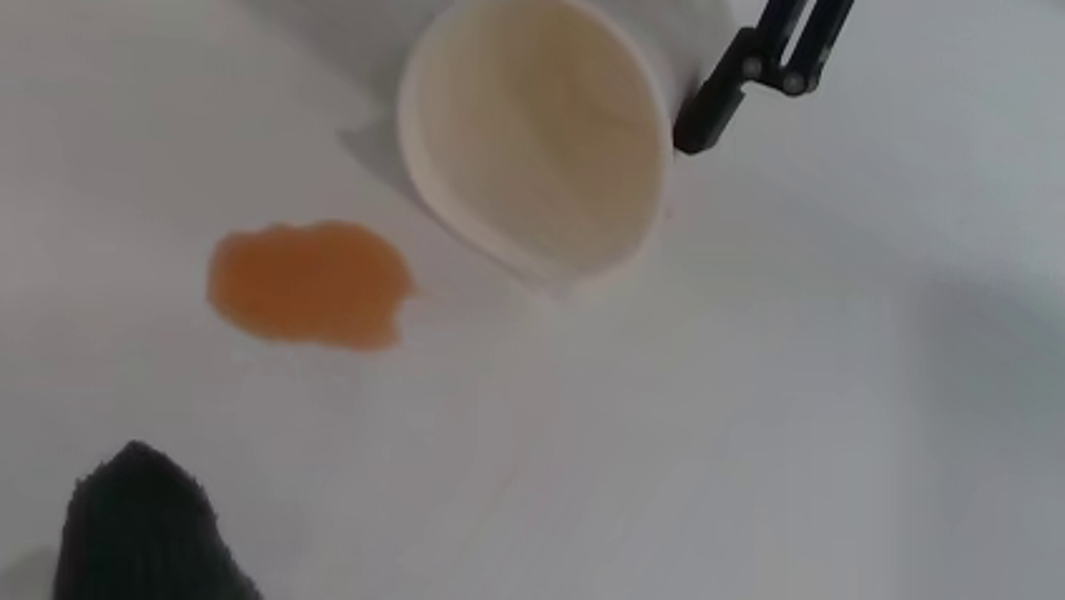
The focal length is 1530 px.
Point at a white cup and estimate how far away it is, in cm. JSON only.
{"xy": [546, 89], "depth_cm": 38.7}
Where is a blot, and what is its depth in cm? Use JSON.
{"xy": [327, 282], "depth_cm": 35.2}
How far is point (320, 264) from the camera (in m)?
0.355
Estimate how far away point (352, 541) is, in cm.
30.3
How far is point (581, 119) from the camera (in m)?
0.386
